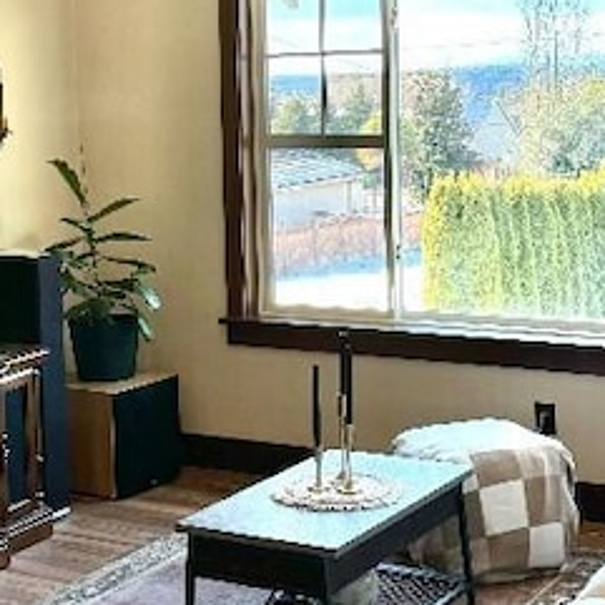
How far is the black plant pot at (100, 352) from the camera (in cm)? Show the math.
Opposite edges: (70, 340), (142, 340)
Real span ≈ 29.0 cm
Apparent span = 142 − 70 = 72 px
Focal length ≈ 1440 px
Depth = focal length × real span / apparent span = 1440 × 29.0 / 72 = 580.0 cm
